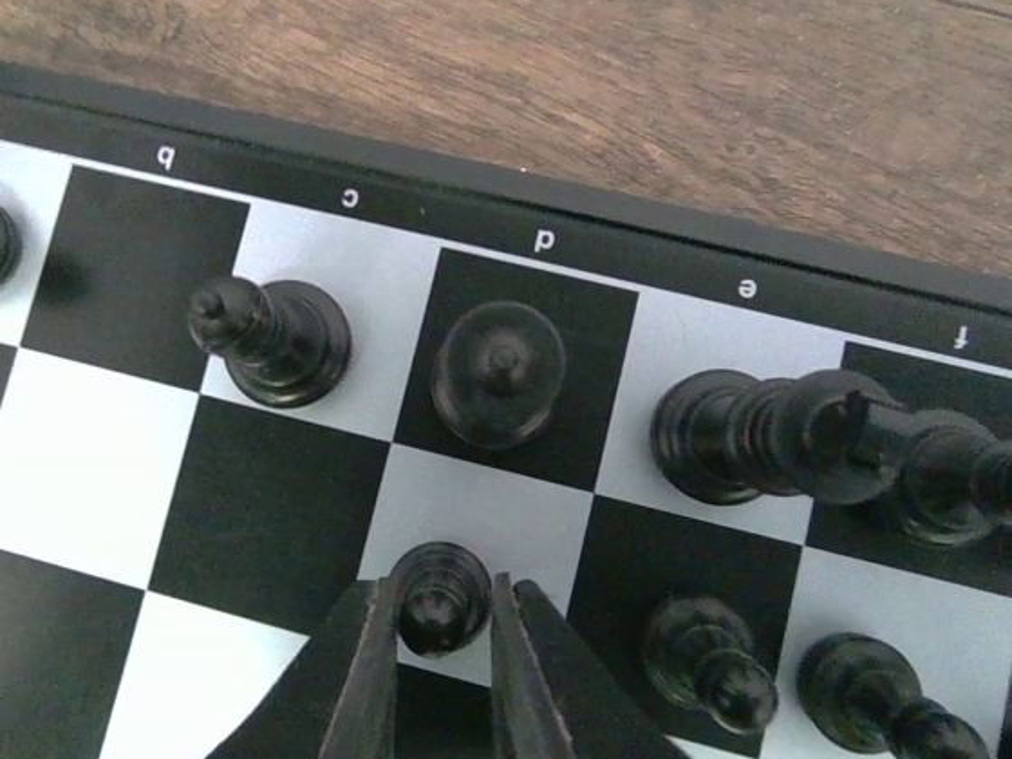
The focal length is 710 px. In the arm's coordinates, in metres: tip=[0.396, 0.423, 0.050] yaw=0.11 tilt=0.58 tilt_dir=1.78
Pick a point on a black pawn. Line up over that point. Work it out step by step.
Black pawn: pixel (861, 693)
Spot straight below the gripper: (446, 605)
Error right in the picture ≈ 0.055 m
Error up in the picture ≈ -0.008 m
Picture right, in the arm's axes = (cos(yaw), sin(yaw)) = (cos(0.11), sin(0.11)) = (0.994, 0.110)
Picture up, in the arm's axes = (-sin(yaw), cos(yaw)) = (-0.110, 0.994)
Move = error right × picture right + error up × picture up = 0.055 × (0.994, 0.110) + (-0.008) × (-0.110, 0.994) = (0.056, -0.002) m
Target = tip + move = (0.396, 0.423) + (0.056, -0.002) = (0.452, 0.421) m
Length of the move = √(0.056² + (-0.002)²) = 0.056 m
Lined up to begin with (within 0.02 m)? 0.056 ≥ 0.02, so no
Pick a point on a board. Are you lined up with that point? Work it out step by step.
Board: pixel (105, 543)
Spot straight below the gripper: (446, 605)
Error right in the picture ≈ -0.053 m
Error up in the picture ≈ 0.009 m
Picture right, in the arm's axes = (cos(yaw), sin(yaw)) = (cos(0.11), sin(0.11)) = (0.994, 0.110)
Picture up, in the arm's axes = (-sin(yaw), cos(yaw)) = (-0.110, 0.994)
Move = error right × picture right + error up × picture up = -0.053 × (0.994, 0.110) + 0.009 × (-0.110, 0.994) = (-0.054, 0.003) m
Target = tip + move = (0.396, 0.423) + (-0.054, 0.003) = (0.342, 0.426) m
Length of the move = √((-0.054)² + 0.003²) = 0.054 m
Lined up (within 0.02 m)? 0.054 ≥ 0.02, so no
